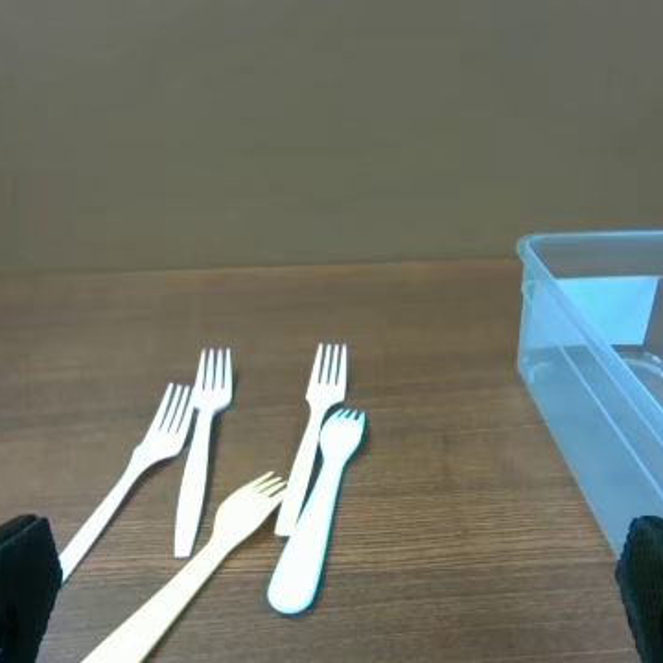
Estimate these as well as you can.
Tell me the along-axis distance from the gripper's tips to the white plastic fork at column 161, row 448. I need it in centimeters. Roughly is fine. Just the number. 23
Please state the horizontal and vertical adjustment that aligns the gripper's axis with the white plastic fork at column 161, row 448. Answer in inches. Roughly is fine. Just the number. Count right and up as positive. [-5, -6]
